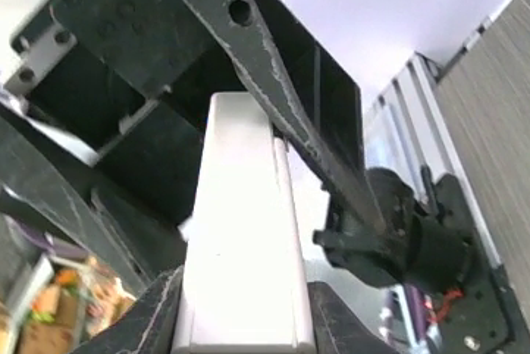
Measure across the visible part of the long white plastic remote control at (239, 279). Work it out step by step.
Actual size ≈ 2.3 cm
Edge pixels: (184, 279), (304, 279)
Size in the image = 304 - 184 = 120 px
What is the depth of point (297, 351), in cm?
10.6
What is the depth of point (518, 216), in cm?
55.1
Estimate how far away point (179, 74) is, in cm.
23.7
